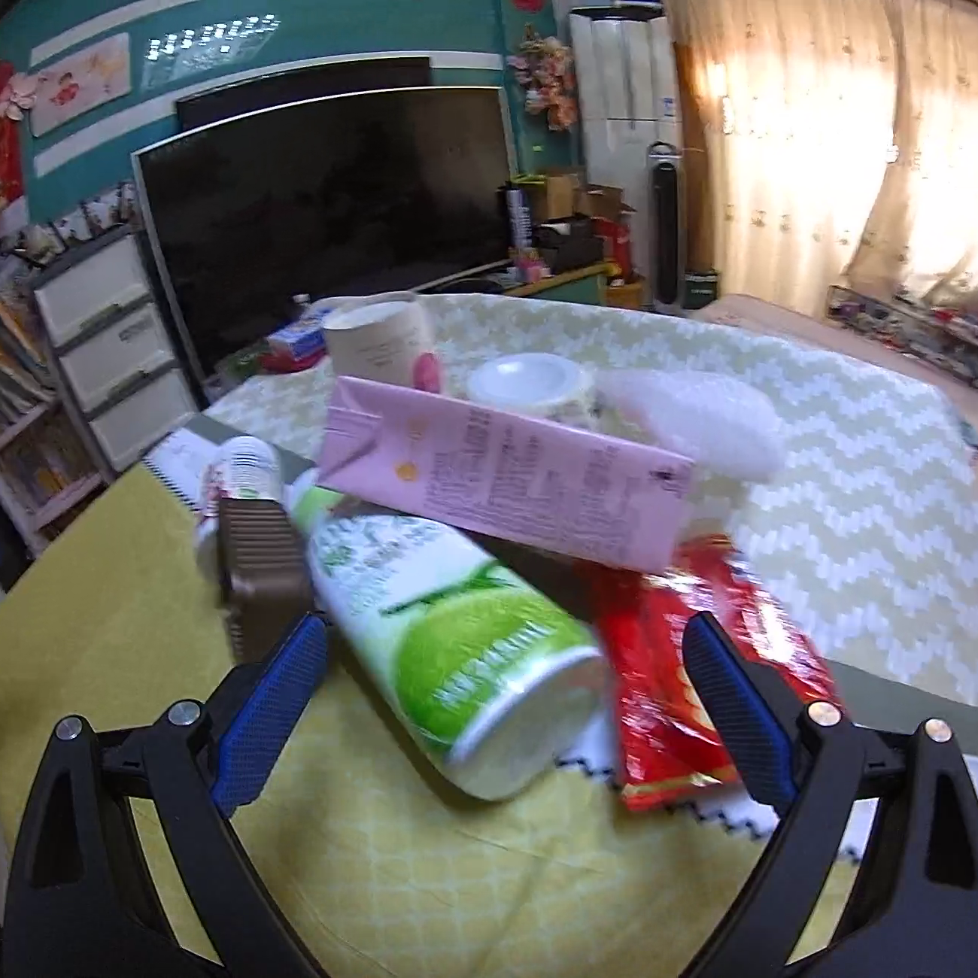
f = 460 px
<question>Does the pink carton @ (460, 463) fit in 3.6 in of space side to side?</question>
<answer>yes</answer>
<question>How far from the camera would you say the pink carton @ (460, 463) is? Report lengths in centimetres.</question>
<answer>14.5 cm or so.</answer>
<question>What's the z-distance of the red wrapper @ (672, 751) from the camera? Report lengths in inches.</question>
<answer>Somewhere near 4.2 in.</answer>
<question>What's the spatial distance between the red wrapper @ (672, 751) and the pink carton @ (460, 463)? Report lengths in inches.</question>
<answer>Straight line: 4.2 in.</answer>
